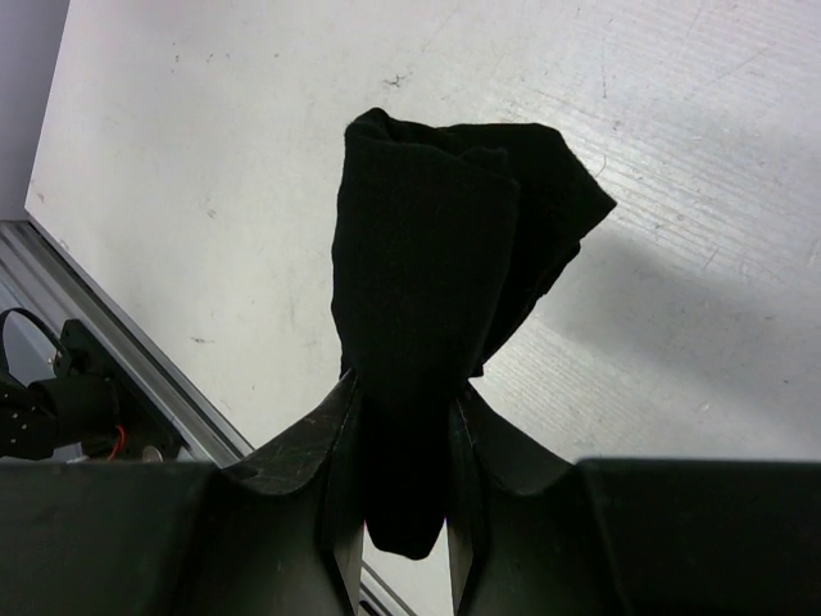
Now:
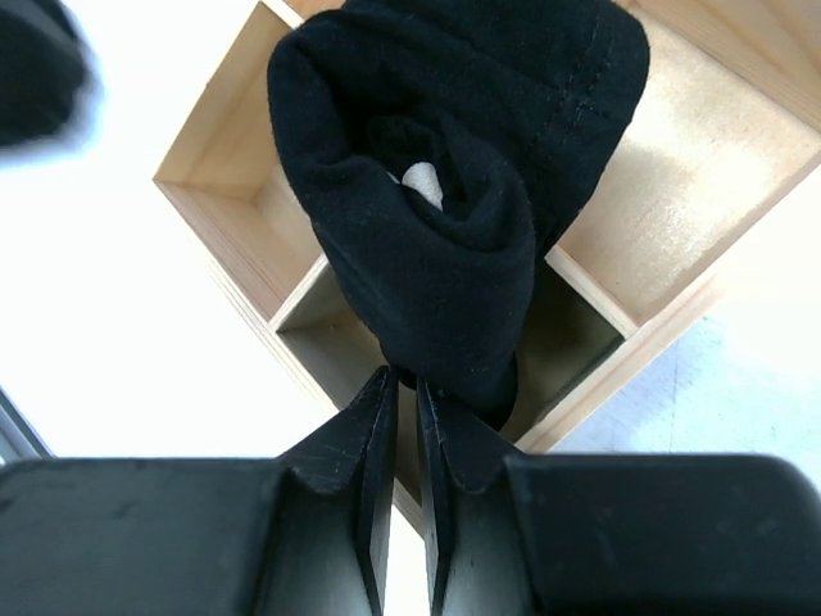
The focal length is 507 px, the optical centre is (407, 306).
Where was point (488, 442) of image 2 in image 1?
on the gripper
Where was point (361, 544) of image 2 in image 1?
on the gripper
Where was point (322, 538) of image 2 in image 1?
on the gripper
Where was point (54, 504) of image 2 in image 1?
on the gripper
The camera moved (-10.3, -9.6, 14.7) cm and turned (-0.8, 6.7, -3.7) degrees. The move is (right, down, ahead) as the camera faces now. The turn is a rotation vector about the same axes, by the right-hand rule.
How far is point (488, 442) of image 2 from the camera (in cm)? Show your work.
In image 1: it moves with the camera, so can't triangulate
Estimated depth ≈ 8.8 cm
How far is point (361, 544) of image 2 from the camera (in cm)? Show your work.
In image 1: it moves with the camera, so can't triangulate
Estimated depth ≈ 6.4 cm
